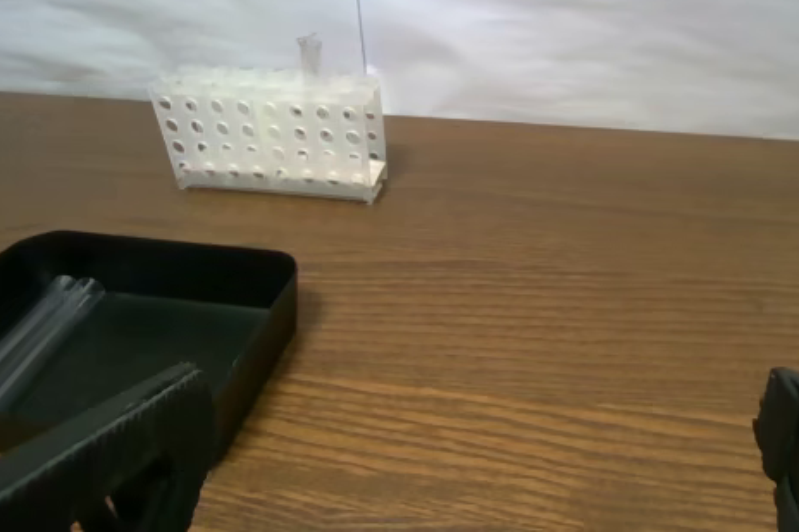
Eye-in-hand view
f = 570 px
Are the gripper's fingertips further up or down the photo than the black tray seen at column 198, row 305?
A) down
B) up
A
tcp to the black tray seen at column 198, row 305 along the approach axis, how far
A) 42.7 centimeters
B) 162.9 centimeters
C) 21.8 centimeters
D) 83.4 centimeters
C
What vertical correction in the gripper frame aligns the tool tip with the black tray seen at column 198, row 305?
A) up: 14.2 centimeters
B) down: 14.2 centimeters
B
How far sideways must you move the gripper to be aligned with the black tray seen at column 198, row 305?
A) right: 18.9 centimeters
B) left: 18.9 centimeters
B
